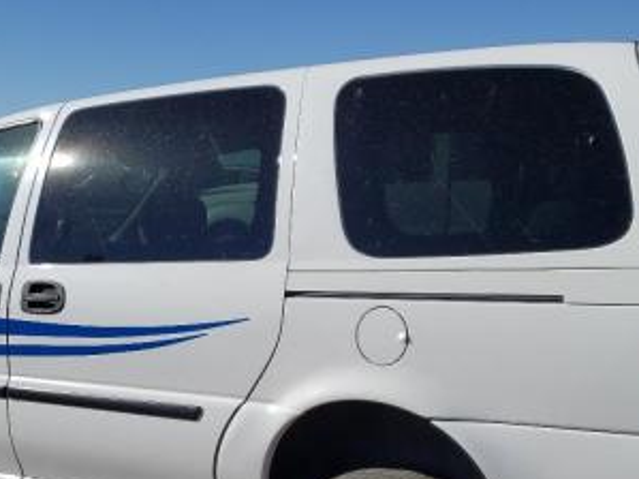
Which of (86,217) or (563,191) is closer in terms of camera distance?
(563,191)

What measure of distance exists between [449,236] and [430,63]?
1.82 feet

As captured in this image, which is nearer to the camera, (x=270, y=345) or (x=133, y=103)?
(x=270, y=345)

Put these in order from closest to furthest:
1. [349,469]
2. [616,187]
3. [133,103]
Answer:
[616,187] < [349,469] < [133,103]

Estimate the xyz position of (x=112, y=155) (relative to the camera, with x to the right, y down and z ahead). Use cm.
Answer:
(-73, -30, 377)

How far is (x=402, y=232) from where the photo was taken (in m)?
2.99

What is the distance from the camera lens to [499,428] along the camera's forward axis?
2.73 m

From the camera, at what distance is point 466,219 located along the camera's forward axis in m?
2.90

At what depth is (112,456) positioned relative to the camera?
11.5ft

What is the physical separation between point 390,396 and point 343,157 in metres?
0.74

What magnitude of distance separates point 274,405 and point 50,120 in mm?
1570

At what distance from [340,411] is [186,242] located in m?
0.79

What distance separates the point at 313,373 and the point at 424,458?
0.40 metres

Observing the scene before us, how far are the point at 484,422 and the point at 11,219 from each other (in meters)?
2.03

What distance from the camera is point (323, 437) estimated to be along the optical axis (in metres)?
3.20

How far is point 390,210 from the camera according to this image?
3043 mm

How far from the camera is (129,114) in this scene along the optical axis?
12.5 ft

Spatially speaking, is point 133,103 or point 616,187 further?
point 133,103

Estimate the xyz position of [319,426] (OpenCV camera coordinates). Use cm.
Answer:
(0, 55, 314)

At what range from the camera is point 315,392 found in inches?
118

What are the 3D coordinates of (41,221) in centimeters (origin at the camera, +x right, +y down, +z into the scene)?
(-100, -7, 383)

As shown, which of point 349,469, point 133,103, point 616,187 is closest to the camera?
point 616,187

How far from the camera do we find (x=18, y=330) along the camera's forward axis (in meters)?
3.76
